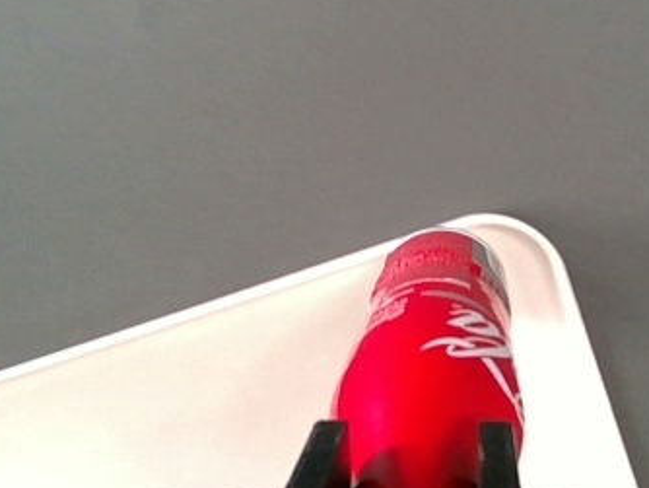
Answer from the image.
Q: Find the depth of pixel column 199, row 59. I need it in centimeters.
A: 32
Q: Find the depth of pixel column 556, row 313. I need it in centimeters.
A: 33
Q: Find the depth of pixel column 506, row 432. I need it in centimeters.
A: 14
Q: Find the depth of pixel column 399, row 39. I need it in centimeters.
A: 31
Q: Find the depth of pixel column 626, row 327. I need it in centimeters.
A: 33
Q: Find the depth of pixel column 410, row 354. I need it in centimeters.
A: 17
